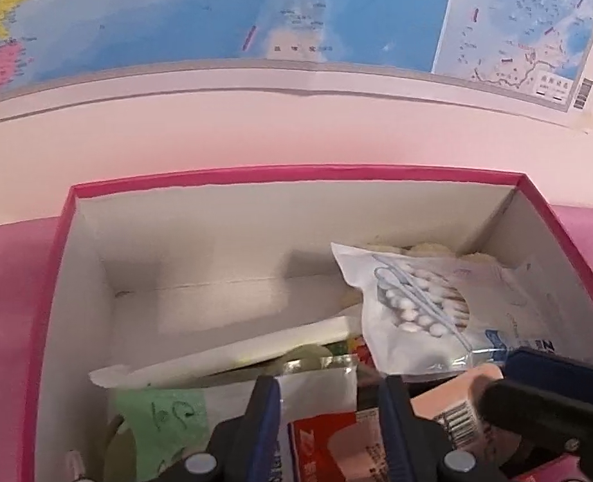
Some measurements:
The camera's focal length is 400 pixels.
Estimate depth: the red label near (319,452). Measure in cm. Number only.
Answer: 13.4
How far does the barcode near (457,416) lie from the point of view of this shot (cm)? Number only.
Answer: 12.2
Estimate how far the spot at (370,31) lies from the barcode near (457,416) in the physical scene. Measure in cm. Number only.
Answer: 20.5
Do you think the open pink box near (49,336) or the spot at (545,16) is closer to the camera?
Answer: open pink box near (49,336)
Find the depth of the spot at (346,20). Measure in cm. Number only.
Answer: 20.1
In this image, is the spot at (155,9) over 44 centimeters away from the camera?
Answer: no
